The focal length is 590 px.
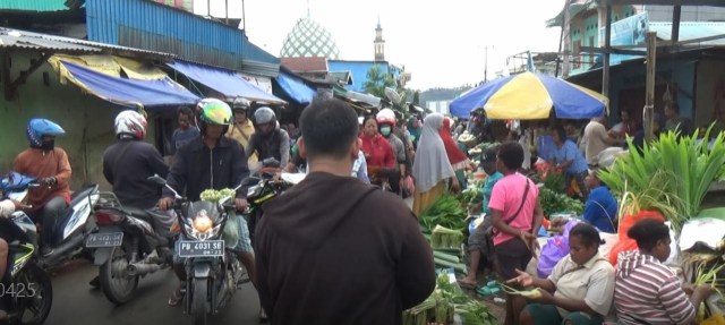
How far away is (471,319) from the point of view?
4.17 metres

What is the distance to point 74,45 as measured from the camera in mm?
7262

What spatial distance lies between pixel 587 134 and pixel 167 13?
886 cm

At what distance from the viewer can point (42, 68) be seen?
8180mm

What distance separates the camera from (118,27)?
1082 centimetres

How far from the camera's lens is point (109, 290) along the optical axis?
15.8ft

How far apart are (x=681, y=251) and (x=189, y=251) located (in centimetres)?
329

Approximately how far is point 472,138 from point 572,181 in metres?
8.86

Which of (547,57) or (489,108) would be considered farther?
(547,57)

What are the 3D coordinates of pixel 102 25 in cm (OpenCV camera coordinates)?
(-452, -238, 1031)

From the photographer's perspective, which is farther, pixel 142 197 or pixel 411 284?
pixel 142 197

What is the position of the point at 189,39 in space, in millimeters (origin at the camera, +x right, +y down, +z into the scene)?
(-4022, -2875, 13805)

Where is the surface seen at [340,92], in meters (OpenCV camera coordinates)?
(-0.87, -2.77, 23.42)

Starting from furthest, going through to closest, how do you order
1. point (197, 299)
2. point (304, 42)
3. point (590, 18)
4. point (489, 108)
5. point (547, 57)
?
point (304, 42) > point (590, 18) > point (547, 57) > point (489, 108) > point (197, 299)

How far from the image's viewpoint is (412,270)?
1.87 m

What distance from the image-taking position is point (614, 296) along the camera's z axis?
11.3ft

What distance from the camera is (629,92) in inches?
512

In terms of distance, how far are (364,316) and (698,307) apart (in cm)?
260

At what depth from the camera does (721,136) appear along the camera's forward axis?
14.3ft

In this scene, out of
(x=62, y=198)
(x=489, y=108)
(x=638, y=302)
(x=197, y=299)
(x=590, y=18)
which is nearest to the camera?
(x=638, y=302)

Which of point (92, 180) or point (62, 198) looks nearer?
point (62, 198)

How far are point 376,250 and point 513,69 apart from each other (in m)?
24.3

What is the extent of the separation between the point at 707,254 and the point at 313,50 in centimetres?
5230
